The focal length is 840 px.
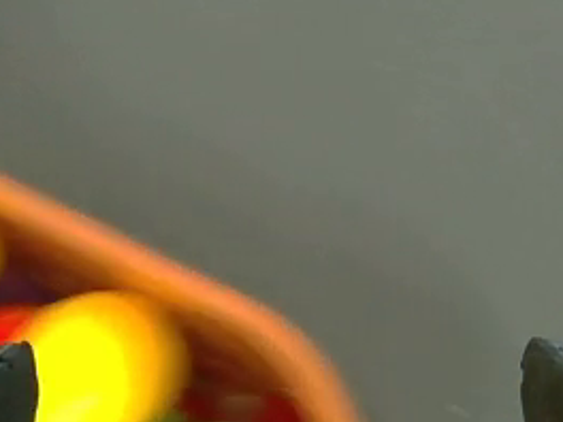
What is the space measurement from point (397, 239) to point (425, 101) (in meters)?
0.090

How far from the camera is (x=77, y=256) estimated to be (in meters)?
0.327

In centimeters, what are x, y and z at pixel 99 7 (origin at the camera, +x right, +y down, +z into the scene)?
(-12.8, -14.2, 59.1)

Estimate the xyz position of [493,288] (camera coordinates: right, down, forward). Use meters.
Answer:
(0.113, 0.042, 0.443)

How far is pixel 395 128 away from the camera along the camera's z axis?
0.495m

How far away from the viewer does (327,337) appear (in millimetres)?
452

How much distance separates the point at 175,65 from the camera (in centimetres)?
55.4

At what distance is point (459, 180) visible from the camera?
0.473 metres

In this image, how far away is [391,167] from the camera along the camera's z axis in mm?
486

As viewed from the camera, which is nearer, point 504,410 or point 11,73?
point 504,410

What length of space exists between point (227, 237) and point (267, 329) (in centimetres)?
21.3

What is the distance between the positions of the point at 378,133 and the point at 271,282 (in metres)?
0.110

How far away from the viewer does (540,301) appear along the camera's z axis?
43.4 cm

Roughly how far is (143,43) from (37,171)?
0.112 metres

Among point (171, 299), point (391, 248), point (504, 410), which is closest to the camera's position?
point (171, 299)

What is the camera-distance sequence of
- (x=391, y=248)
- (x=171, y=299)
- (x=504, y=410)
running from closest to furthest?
(x=171, y=299) < (x=504, y=410) < (x=391, y=248)

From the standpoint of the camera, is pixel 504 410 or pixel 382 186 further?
pixel 382 186

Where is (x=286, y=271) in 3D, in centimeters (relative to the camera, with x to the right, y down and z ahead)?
(0.3, 3.5, 47.3)

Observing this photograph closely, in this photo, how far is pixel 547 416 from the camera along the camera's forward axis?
134 millimetres

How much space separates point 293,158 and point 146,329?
0.205 m

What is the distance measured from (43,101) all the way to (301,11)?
18.3 cm

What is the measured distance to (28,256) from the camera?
1.194 feet
